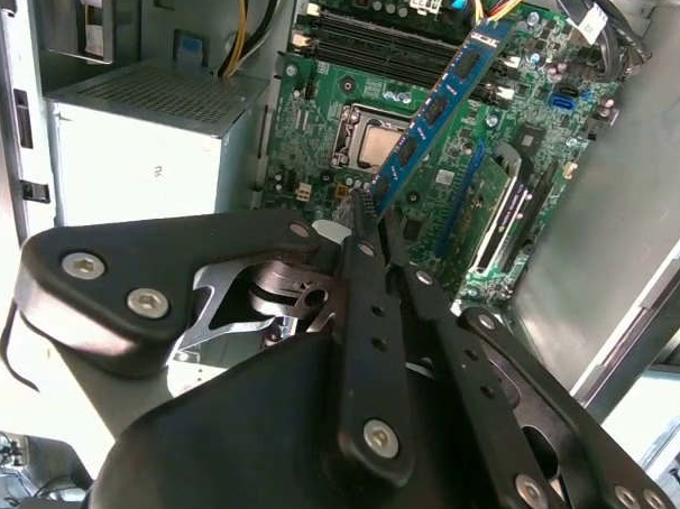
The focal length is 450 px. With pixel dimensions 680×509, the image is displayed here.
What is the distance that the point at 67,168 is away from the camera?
21.7 cm

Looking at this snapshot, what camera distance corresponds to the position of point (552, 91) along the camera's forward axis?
32.7 centimetres

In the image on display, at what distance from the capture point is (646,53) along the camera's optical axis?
10.61 inches

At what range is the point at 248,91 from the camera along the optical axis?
296 millimetres

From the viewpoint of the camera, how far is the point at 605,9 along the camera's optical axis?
24.7cm

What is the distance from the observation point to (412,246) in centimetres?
40.0

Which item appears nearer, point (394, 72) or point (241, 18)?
point (241, 18)

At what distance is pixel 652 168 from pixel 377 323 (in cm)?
27.9

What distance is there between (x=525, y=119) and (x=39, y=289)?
13.65 inches

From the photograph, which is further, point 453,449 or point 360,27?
point 360,27

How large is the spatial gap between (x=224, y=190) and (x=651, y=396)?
492 mm

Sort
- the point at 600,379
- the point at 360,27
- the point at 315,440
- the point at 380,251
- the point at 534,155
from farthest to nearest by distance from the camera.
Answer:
the point at 534,155, the point at 360,27, the point at 600,379, the point at 380,251, the point at 315,440

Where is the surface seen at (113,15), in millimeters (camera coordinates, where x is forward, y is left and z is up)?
(189, 98, 104)

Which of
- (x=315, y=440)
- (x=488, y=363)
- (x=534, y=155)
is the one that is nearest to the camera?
(x=315, y=440)

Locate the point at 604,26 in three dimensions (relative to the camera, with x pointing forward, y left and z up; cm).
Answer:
(24.7, -14.8, 12.8)

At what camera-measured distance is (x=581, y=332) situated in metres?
0.320

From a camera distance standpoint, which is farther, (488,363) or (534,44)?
(534,44)

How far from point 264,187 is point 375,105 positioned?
0.113 m

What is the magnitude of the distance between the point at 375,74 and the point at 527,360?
266 millimetres

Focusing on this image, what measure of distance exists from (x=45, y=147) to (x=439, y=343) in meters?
0.205

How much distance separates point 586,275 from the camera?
327mm

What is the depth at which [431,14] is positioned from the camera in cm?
29.6

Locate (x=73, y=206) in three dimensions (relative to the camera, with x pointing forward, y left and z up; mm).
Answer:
(228, 139, 25)
